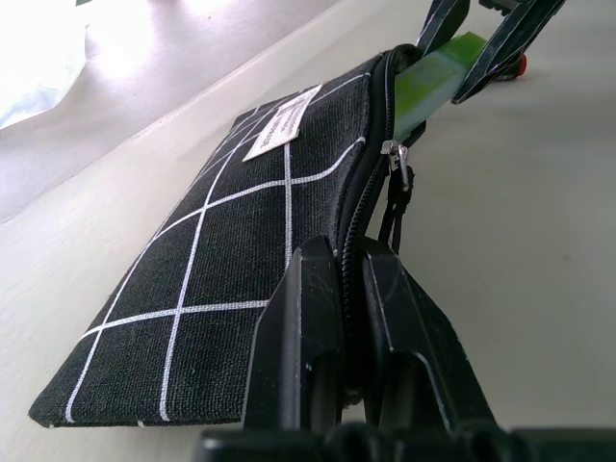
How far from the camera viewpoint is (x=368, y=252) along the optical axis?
8.0 cm

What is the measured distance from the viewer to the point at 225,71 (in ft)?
1.130

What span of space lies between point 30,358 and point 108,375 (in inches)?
2.52

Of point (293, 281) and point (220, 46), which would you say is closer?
point (293, 281)

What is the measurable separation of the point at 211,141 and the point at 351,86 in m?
0.143

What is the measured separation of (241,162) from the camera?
16.3cm

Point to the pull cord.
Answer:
(393, 206)

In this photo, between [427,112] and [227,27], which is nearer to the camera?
[427,112]

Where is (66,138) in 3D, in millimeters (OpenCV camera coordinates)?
(-183, -71, 284)

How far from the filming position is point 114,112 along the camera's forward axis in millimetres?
308

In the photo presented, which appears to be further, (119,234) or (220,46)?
(220,46)

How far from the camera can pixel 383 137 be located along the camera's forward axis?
4.60 inches

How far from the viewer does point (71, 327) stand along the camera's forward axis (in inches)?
6.47

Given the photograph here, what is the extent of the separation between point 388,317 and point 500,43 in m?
0.180

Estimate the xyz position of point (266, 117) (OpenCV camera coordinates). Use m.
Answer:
(-0.021, -0.057, 0.190)

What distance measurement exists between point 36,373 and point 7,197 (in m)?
0.142

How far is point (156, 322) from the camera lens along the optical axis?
0.400ft

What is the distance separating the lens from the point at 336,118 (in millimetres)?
140
